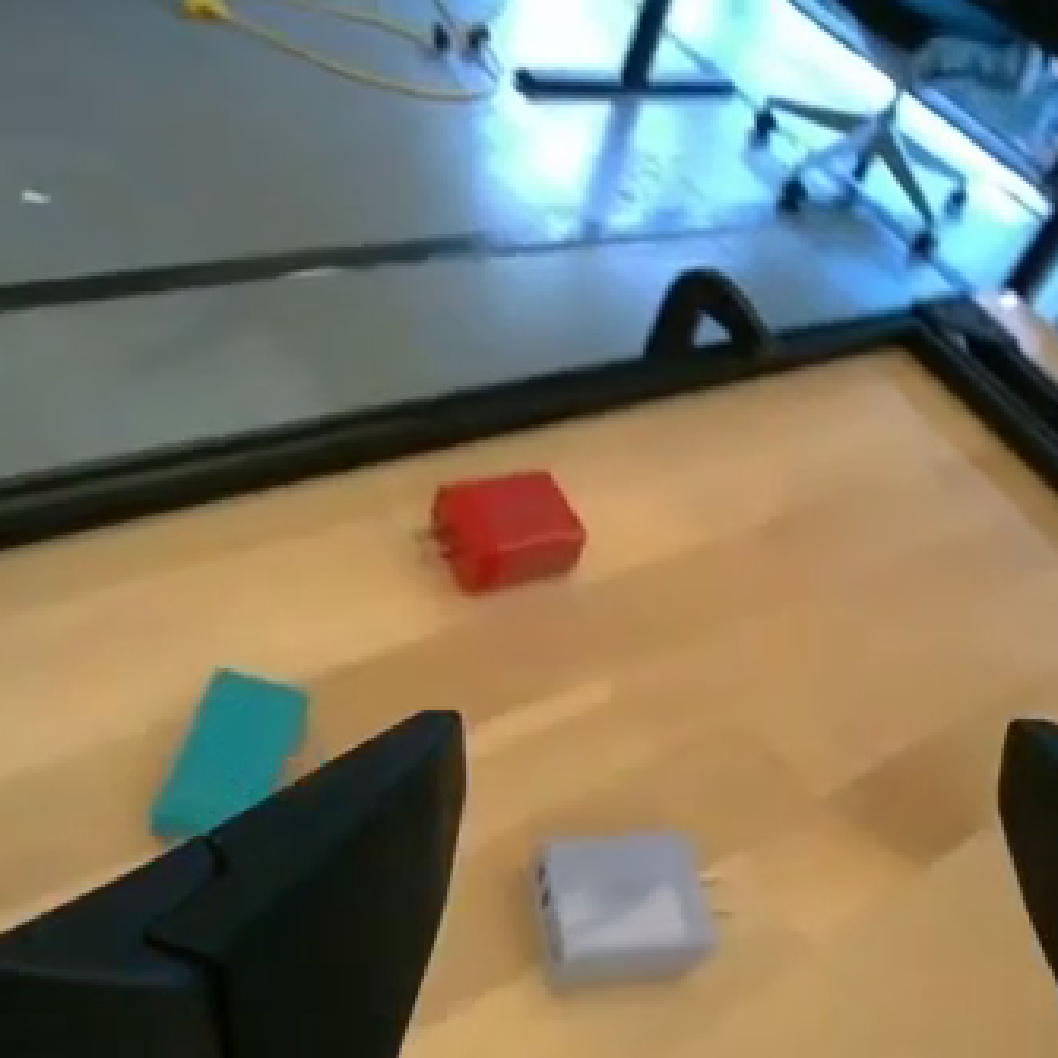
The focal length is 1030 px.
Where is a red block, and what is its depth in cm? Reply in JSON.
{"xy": [508, 527], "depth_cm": 45.5}
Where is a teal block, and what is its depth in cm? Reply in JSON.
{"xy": [248, 730], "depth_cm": 36.6}
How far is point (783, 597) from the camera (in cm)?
51.8
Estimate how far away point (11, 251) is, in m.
1.738
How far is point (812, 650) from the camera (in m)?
0.499
